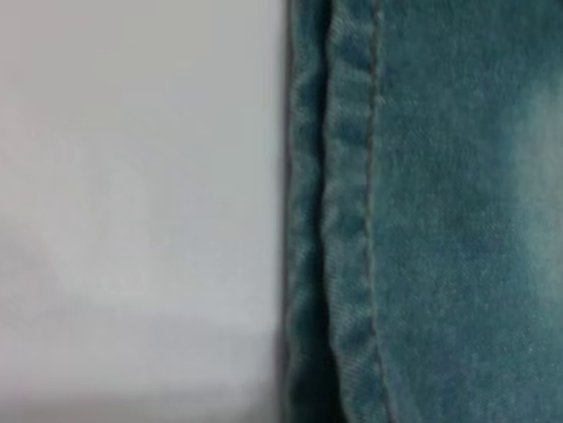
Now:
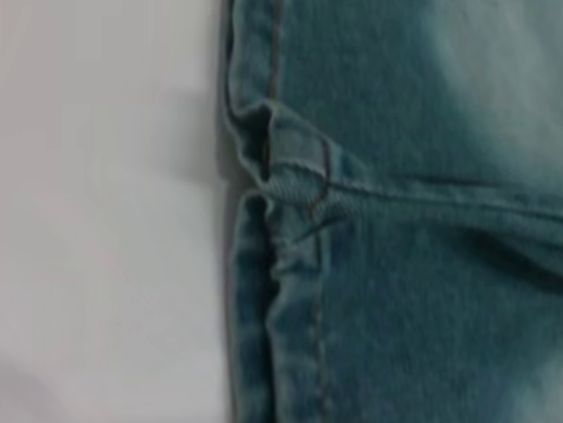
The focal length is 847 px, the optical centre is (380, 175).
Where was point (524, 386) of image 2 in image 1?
[543, 86]
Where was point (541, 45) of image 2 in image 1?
out of view
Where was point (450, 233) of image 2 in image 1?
out of view
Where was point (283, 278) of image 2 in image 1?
out of view
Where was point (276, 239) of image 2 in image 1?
out of view
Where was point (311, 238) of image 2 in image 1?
out of view
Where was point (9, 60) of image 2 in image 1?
out of view
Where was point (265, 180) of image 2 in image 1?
out of view
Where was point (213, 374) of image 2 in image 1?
out of view
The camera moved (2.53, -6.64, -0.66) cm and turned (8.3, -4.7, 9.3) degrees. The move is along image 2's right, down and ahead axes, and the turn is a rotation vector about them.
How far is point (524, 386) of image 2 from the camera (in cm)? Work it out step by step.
Same point in image 1: (543, 86)
Lens distortion: small
With the camera's turn undone = (543, 86) rotated by (-8.3, 4.7, -9.3) degrees = (608, 177)
Shift in y = 177 - 386 = -209 px
Pixels from centre = 177 - 175 = 2 px
Depth = (focal length × move down - pixels from centre × move ahead) / shift = (847 × (-6.64) - 2 × (-0.66)) / (-209) = (-5624.08 - (-1.32)) / (-209) = -5622.76 / (-209) = 26.9 cm
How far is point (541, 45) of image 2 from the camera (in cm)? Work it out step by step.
Same point in image 1: out of view, so can't triangulate
Depth by eye ≈ 33.3 cm
